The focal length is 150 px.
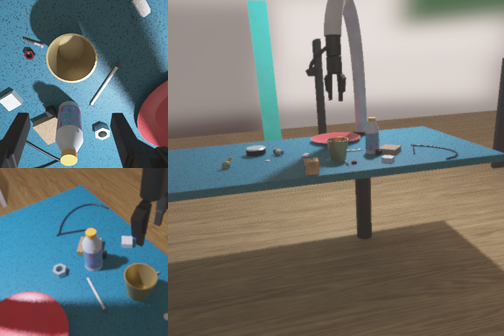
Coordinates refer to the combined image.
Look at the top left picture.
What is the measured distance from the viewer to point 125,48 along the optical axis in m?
0.334

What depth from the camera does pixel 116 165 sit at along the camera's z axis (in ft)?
1.707

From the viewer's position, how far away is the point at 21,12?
0.932 feet

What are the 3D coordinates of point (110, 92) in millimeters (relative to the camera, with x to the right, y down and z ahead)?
(64, 22, 384)

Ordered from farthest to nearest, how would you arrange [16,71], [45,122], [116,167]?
[116,167], [45,122], [16,71]

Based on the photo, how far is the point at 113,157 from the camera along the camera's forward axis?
0.502 meters

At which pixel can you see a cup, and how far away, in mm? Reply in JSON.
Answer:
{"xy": [72, 57], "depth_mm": 330}

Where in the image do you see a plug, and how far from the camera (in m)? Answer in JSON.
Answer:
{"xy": [141, 7], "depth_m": 0.290}

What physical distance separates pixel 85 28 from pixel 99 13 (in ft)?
0.118

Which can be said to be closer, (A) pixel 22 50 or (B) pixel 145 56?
(A) pixel 22 50

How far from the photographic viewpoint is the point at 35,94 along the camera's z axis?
370 mm

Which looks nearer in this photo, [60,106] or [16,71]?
[16,71]

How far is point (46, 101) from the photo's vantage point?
382 mm

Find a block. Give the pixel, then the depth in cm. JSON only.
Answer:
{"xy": [51, 111], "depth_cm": 37.3}

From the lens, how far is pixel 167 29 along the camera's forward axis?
1.059 ft

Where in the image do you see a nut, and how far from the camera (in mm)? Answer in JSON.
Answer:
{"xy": [27, 56], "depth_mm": 319}

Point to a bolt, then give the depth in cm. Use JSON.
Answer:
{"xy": [34, 43], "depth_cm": 30.6}

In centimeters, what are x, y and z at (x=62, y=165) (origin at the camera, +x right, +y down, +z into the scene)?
(-7.2, 26.9, 50.3)

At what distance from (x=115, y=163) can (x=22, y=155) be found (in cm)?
30.2

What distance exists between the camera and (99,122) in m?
0.426

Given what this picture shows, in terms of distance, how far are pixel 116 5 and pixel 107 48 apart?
3.27 inches

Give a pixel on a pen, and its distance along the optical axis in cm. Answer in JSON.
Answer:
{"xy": [105, 83], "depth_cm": 36.3}

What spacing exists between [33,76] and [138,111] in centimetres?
28.6
